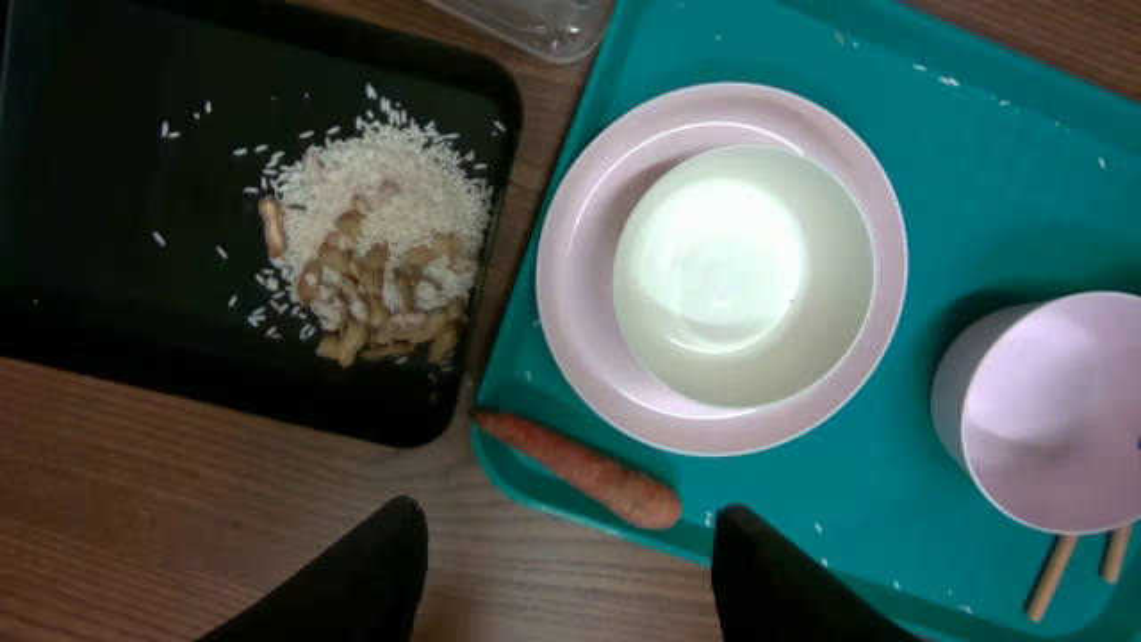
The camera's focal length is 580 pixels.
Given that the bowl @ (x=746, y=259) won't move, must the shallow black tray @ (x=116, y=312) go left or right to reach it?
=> Right
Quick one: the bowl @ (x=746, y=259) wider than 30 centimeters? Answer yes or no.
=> No
